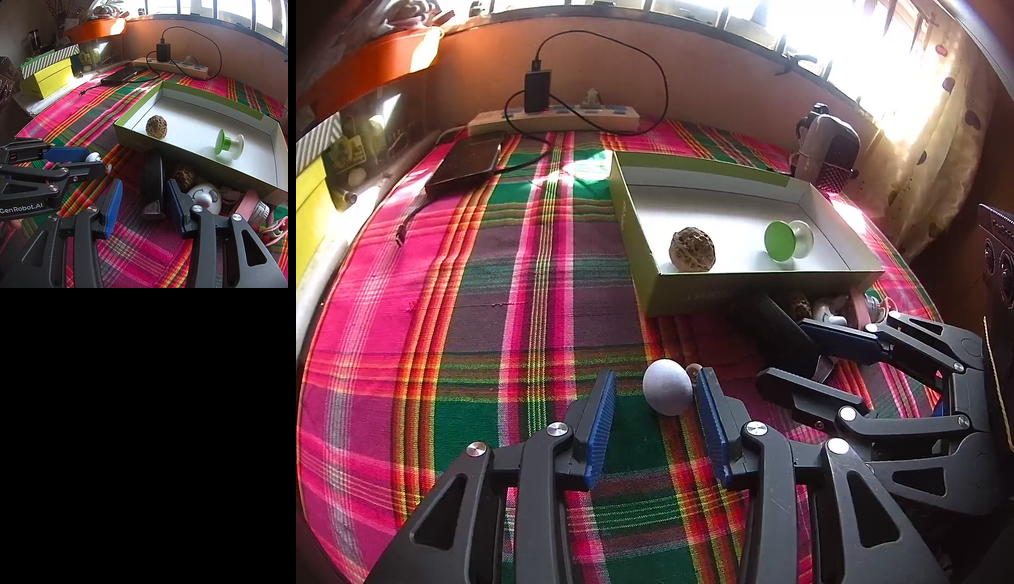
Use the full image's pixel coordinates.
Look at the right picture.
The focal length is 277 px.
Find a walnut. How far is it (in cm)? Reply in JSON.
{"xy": [693, 249], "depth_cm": 16.1}
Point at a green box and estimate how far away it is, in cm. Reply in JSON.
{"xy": [650, 260], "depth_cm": 13.4}
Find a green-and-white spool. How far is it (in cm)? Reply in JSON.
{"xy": [787, 240], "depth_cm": 19.6}
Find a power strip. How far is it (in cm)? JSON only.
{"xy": [553, 120], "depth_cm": 30.3}
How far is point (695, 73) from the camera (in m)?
0.376
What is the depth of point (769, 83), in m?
0.391
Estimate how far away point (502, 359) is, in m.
0.122
